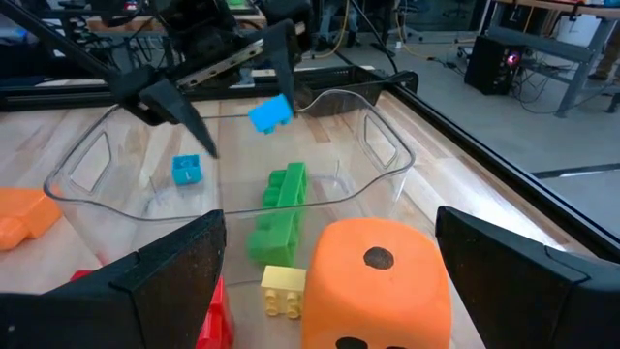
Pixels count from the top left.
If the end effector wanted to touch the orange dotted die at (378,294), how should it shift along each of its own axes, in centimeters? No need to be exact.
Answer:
3cm right; 6cm down; 4cm forward
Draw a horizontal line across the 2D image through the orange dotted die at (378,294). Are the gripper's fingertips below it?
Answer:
no
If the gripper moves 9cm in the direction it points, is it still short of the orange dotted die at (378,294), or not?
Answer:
no
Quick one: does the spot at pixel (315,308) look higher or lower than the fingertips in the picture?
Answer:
lower
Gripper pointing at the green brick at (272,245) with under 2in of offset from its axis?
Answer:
no
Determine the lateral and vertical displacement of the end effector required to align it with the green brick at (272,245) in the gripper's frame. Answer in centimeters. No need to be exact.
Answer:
4cm left; 9cm down
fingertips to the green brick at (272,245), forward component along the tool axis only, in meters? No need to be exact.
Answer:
~0.12m
